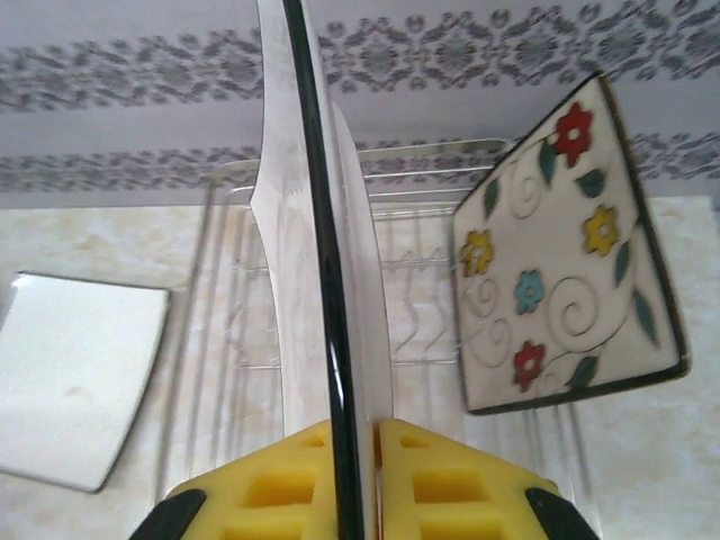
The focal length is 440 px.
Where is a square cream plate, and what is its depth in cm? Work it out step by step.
Location: (79, 340)
Edge pixels: (45, 480), (92, 282)
Span in pixels = sqrt((92 - 45)**2 + (480 - 282)**2) = 204 px
Real span ~ 22.3 cm
Distance from the camera = focal length * real span / span in pixels = 440 * 22.3 / 204 = 48.1 cm
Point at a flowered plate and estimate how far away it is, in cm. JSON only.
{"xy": [568, 315], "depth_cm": 30.5}
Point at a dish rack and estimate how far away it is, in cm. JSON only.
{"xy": [223, 415], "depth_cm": 46.0}
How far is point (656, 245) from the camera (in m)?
0.244
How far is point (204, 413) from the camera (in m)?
0.464
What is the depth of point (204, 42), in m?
0.348
